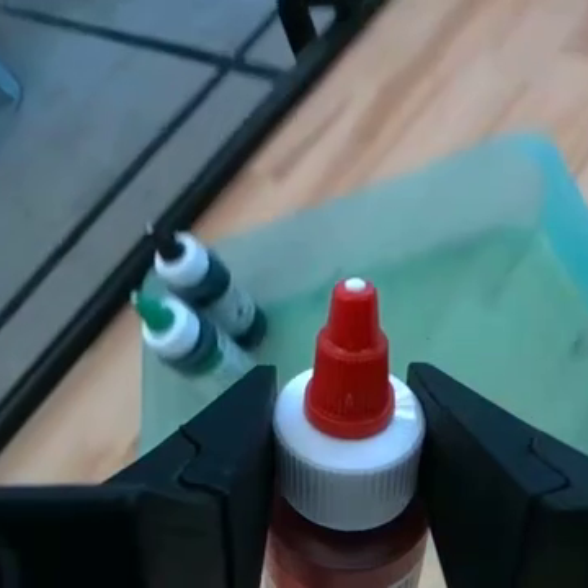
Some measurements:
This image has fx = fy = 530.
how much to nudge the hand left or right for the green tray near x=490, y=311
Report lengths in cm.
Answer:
right by 10.5 centimeters
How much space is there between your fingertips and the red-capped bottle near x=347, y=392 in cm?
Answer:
roughly 2.7 centimeters
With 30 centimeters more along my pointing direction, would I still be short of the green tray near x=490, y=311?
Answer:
no
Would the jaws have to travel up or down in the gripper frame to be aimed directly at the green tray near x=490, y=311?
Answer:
down
